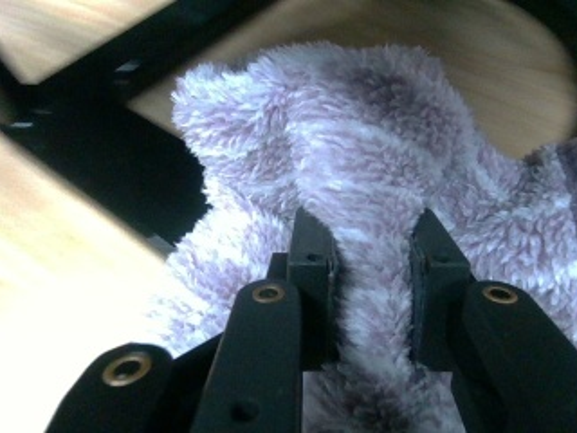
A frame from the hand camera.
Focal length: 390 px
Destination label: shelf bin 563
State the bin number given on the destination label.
The destination is bin 563.
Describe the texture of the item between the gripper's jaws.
soft and fluffy
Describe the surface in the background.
a light wooden surface
Estimate the distance between the camera and the spot at pixel (413, 343).
0.082 m
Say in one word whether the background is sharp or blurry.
blurry
